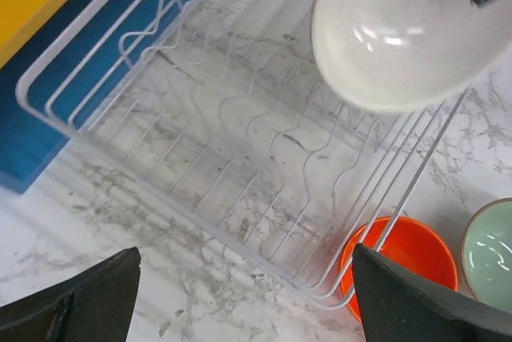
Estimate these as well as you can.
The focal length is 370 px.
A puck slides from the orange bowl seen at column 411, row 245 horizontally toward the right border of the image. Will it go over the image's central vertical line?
no

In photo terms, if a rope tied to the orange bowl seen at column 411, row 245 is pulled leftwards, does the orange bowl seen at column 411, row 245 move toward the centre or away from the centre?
toward the centre

